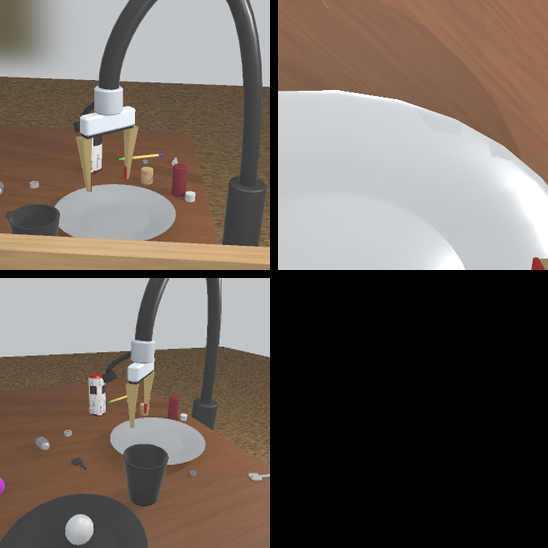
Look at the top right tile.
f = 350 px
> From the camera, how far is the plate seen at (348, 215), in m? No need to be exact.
About 0.16m.
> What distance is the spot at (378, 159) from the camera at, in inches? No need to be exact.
About 6in.
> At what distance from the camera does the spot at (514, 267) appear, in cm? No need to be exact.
About 17cm.
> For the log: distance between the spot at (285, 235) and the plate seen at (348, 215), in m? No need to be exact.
About 0.03m.
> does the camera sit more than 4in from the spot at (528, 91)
Yes.
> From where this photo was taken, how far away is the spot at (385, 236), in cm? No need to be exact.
About 17cm.
